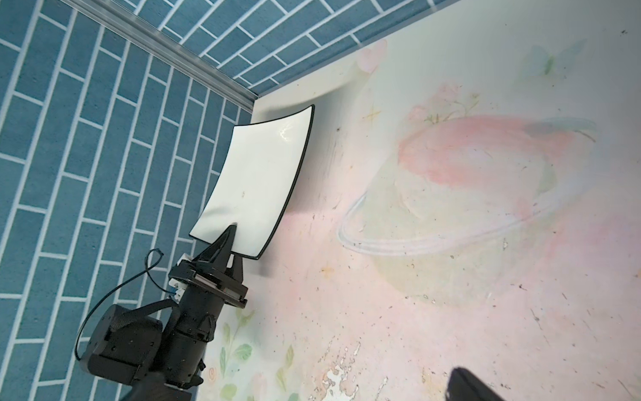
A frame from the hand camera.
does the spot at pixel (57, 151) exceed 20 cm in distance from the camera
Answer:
Yes
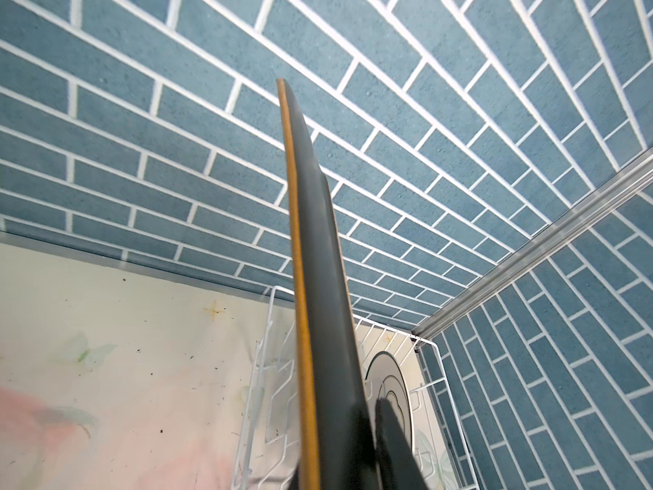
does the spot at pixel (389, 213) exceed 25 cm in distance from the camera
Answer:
Yes
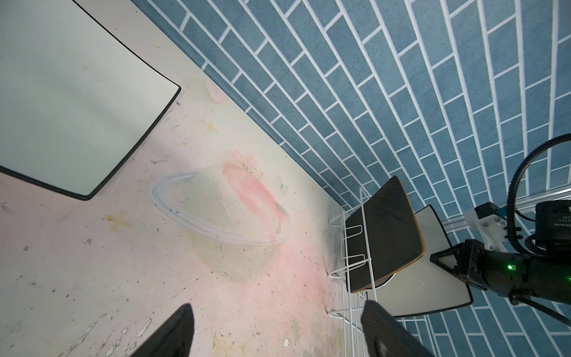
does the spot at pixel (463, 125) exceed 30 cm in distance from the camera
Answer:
Yes
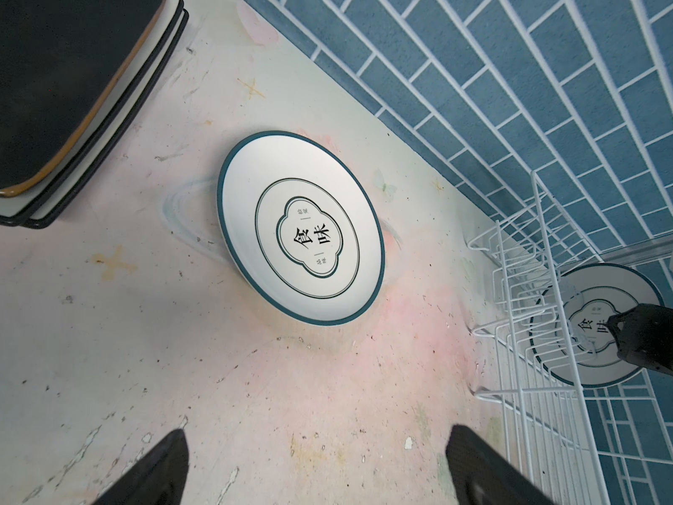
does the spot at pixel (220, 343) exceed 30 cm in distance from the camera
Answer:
No
